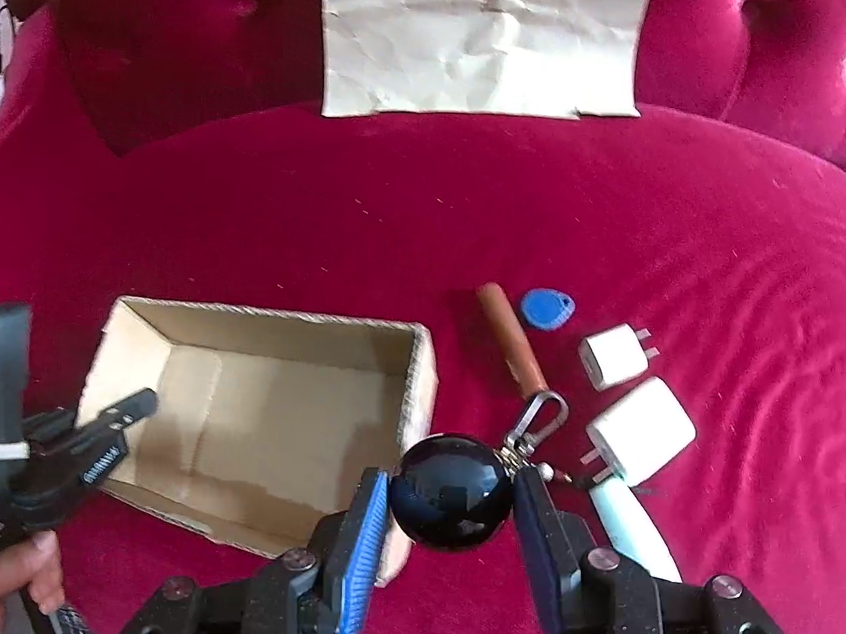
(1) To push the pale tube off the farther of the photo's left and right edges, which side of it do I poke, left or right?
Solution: Right.
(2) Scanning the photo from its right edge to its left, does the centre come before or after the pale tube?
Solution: After.
